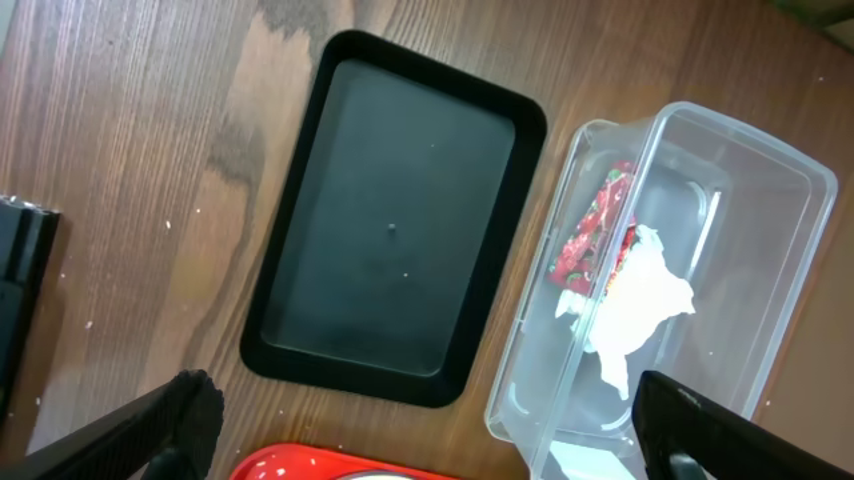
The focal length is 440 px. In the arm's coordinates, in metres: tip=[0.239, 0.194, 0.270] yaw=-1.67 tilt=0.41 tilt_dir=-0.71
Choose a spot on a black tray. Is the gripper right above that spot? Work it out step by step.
Black tray: at (394, 228)
Spot straight below the gripper: (346, 240)
Gap right in the picture ≈ 0.040 m
Gap up in the picture ≈ 0.009 m
Picture right, in the arm's axes = (cos(yaw), sin(yaw)) = (cos(-1.67), sin(-1.67)) = (-0.099, -0.995)
Picture up, in the arm's axes = (-sin(yaw), cos(yaw)) = (0.995, -0.099)
Move = gap right × picture right + gap up × picture up = 0.040 × (-0.099, -0.995) + 0.009 × (0.995, -0.099) = (0.005, -0.041) m
Goal = tip + move = (0.239, 0.194) + (0.005, -0.041) = (0.244, 0.153) m
Length of the move = √(0.005² + (-0.041)²) = 0.041 m
Lined up (within 0.02 m)? 0.041 ≥ 0.02, so no
